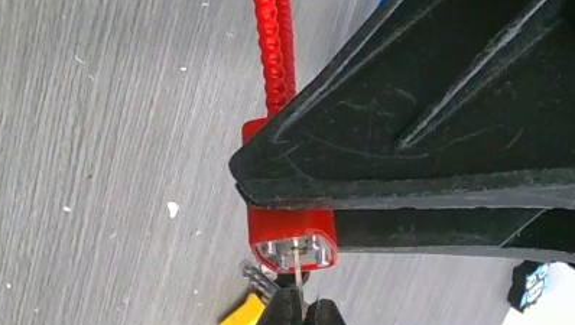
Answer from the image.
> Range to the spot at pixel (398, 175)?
13.0 cm
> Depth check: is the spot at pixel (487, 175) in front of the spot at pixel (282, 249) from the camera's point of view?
Yes
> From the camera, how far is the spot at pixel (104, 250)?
35.3 cm
